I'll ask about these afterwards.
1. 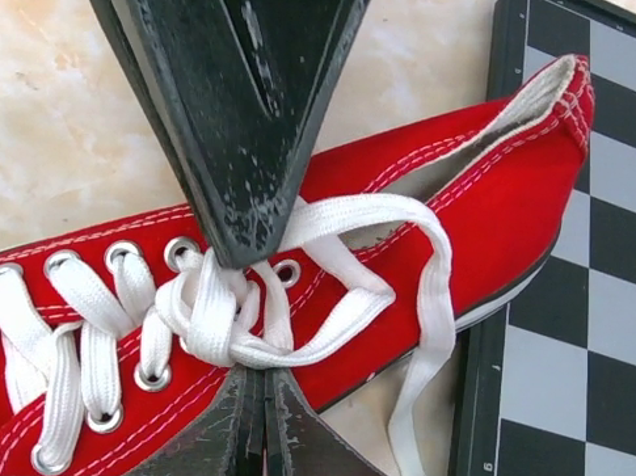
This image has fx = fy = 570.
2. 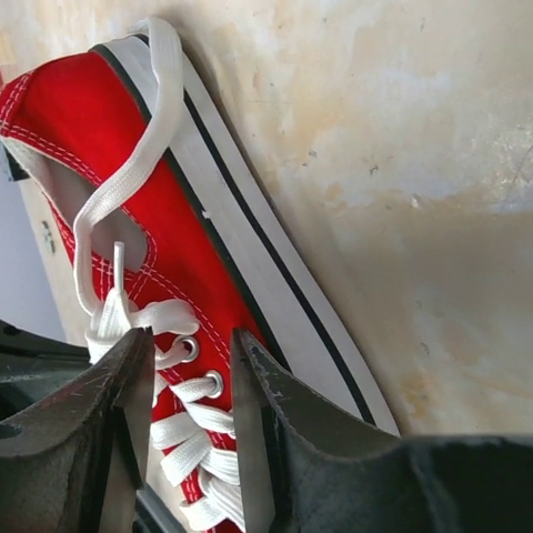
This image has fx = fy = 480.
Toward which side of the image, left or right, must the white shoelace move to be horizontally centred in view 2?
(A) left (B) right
B
